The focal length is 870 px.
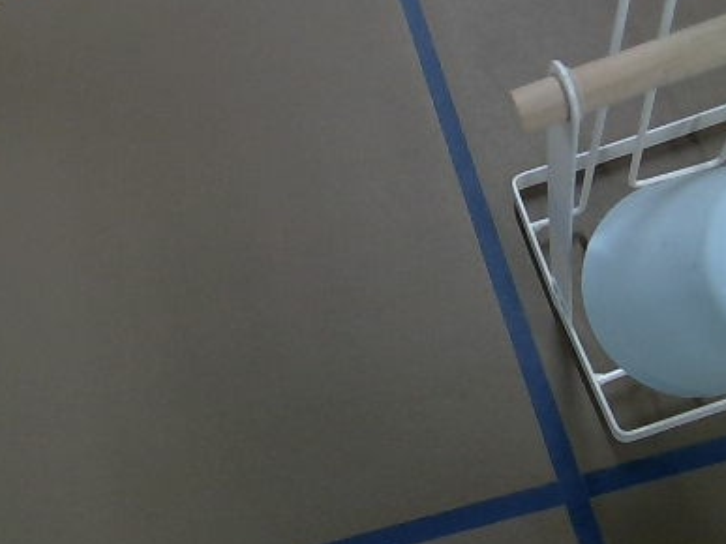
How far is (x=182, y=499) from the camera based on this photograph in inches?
16.08

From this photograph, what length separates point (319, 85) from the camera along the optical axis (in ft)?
1.58

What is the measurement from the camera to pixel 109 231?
1.557ft

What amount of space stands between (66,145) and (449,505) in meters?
0.30

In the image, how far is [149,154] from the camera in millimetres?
489

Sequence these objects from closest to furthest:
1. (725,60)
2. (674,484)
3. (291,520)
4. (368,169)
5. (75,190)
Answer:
(725,60), (674,484), (291,520), (368,169), (75,190)

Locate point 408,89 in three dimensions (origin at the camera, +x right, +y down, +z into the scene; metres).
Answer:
(0.024, -0.099, 0.468)

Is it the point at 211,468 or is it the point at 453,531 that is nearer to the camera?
the point at 453,531

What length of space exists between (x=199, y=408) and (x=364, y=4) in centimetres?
24.6

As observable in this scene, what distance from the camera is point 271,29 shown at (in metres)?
0.50

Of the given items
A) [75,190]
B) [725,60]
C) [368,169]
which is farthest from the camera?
[75,190]

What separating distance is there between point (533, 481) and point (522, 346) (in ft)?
0.20

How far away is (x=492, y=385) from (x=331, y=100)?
0.599ft

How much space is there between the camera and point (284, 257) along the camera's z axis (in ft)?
1.46

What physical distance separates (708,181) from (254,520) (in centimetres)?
25.1

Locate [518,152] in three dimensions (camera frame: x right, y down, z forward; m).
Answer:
(0.078, -0.060, 0.440)

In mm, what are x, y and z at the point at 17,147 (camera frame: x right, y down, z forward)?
(-208, -75, 512)

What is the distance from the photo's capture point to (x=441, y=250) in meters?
0.43

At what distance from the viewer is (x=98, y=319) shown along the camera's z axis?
45.5 cm

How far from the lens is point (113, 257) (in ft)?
1.53

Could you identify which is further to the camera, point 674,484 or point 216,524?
point 216,524

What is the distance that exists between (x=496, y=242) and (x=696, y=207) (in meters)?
0.18
